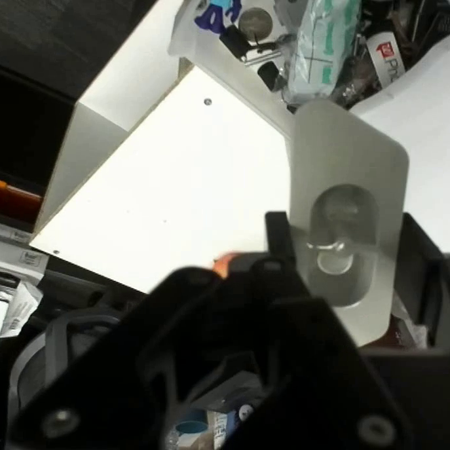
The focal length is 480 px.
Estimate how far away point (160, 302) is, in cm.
10.8
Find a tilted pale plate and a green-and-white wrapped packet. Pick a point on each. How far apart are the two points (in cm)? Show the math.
Tilted pale plate: pixel (348, 155), depth: about 15.8 cm
Green-and-white wrapped packet: pixel (327, 37), depth: about 25.8 cm
Difference across the image: about 7.7 cm
Depth difference = 25.8 - 15.8 = 10.0 cm
Total distance = sqrt(difference across the image^2 + depth difference^2) = sqrt(7.7^2 + 10.0^2) = 12.6 cm
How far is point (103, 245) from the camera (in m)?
0.610
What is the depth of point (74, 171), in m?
0.700
